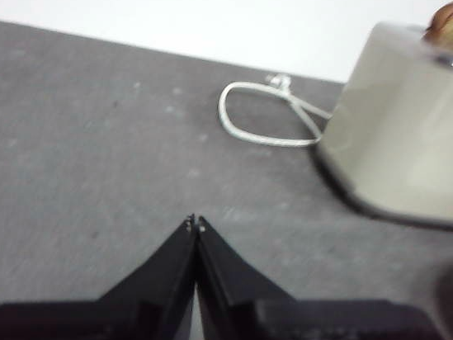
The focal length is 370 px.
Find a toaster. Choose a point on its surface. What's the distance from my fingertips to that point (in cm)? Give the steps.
Where the fingertips would meet: at (194, 228), depth ≈ 13.3 cm
Toaster: at (395, 128), depth ≈ 36.5 cm
Forward = object depth - fingertip depth = 36.5 - 13.3 = 23.2 cm
Right of the fingertips ≈ 19.4 cm
Down from the fingertips ≈ -5.1 cm
Distance = sqrt(forward^2 + right^2 + down^2) = sqrt(23.2^2 + 19.4^2 + (-5.1)^2) = 30.7 cm
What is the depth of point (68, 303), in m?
0.058
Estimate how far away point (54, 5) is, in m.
0.694
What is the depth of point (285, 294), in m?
0.085
